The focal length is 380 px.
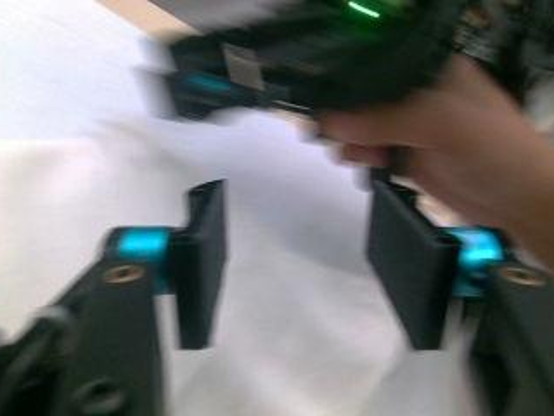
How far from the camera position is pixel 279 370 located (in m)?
0.174

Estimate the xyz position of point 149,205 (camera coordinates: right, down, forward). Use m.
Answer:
(-0.071, -0.001, 0.208)

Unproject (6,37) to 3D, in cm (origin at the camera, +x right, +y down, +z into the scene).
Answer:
(-18.6, -11.7, 25.0)

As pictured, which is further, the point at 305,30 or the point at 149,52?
the point at 149,52

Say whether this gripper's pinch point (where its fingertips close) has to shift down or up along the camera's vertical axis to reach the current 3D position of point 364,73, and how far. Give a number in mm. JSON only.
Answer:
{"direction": "up", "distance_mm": 66}

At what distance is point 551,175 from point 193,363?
0.184 meters

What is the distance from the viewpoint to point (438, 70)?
169 mm

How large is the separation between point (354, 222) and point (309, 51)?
0.141 meters

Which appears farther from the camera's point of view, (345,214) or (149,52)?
(149,52)

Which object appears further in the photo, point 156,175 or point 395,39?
point 156,175

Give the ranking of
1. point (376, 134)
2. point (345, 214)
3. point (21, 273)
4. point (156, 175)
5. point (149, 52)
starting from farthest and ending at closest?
1. point (149, 52)
2. point (345, 214)
3. point (156, 175)
4. point (376, 134)
5. point (21, 273)

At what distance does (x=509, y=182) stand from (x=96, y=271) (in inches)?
7.29

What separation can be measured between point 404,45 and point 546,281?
0.120 meters

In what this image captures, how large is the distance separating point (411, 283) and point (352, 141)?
0.398 feet

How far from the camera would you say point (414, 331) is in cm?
8.8

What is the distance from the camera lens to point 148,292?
2.59 inches

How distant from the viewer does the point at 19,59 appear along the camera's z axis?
0.792ft

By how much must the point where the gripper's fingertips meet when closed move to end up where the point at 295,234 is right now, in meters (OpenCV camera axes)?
(0.006, 0.010, 0.128)

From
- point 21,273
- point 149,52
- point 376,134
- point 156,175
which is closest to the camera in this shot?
point 21,273

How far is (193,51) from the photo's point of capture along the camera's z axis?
183 millimetres

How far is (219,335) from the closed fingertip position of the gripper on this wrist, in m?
0.084

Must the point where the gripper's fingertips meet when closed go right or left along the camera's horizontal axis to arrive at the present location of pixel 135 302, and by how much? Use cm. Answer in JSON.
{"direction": "left", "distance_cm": 3.0}

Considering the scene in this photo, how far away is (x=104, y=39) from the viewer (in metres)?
0.301

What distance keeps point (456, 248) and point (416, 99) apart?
0.116 metres

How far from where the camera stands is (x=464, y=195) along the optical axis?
0.656 ft

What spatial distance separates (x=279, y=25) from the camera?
0.171 meters

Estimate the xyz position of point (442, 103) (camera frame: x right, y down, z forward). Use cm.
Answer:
(7.6, -4.8, 17.5)
